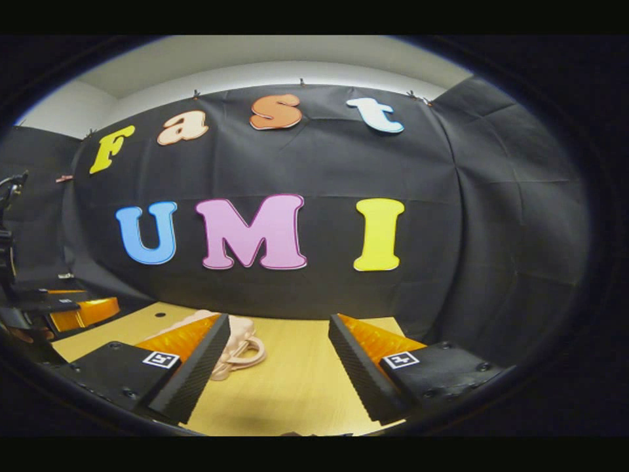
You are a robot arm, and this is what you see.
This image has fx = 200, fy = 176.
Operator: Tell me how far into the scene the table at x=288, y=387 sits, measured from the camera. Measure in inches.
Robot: The table at x=288, y=387 sits about 14.3 in away.
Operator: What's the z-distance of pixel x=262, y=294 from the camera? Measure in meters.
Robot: About 0.665 m.
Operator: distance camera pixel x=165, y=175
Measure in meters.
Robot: I'd say 0.582 m.
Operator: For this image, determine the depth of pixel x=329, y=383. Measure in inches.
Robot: 15.0 in, roughly.
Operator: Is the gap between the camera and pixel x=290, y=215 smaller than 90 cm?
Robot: Yes.
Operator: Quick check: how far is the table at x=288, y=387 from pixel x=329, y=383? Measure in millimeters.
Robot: Estimated: 111 mm.
